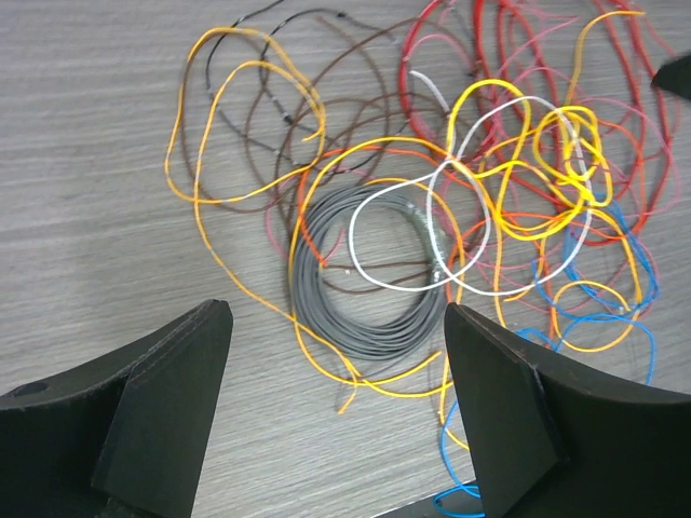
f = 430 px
Prompt: Say the depth of the grey coil seen at (392, 340).
Response: Judging by eye, the grey coil seen at (392, 340) is 11.6 in from the camera.

Prompt: Check: the grey coil seen at (392, 340) lies to the left of the end effector? Reply YES or NO.
Response: NO.

